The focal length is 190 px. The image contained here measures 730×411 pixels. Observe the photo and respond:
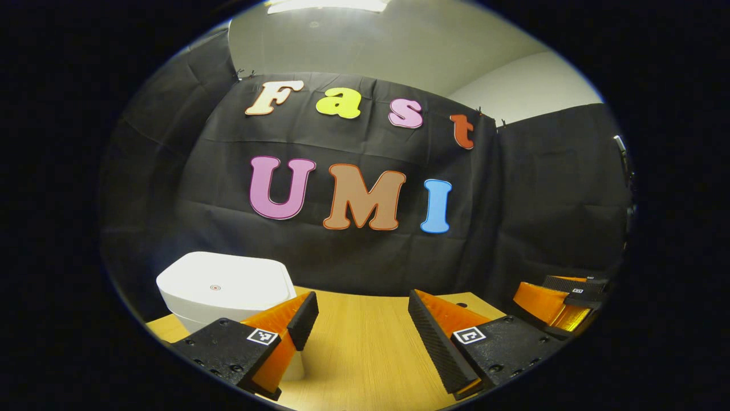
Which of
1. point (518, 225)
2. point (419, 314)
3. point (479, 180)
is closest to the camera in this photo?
point (419, 314)

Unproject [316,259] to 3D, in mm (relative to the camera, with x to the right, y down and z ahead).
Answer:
(-205, 250, 712)

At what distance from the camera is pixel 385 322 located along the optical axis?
0.48 m

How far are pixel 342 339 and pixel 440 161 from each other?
0.88 metres

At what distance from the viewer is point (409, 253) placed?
753 mm

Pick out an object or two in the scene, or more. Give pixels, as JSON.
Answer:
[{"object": "wooden desktop", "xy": [365, 354]}, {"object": "white garbage bin", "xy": [222, 288]}]

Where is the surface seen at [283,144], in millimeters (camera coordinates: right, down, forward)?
(-355, -310, 683)

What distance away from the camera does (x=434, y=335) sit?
0.07 m

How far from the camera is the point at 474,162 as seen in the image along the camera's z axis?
0.80 metres

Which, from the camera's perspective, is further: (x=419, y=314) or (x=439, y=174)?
(x=439, y=174)

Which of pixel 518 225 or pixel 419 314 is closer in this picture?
pixel 419 314

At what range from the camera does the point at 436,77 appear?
4.633 feet

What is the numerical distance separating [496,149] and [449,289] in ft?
3.10

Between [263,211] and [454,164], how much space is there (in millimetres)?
910

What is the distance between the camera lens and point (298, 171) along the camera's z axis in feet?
2.25

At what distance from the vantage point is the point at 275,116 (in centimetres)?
68.5

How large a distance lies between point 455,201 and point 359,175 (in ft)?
1.53

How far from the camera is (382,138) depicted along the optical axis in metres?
0.76
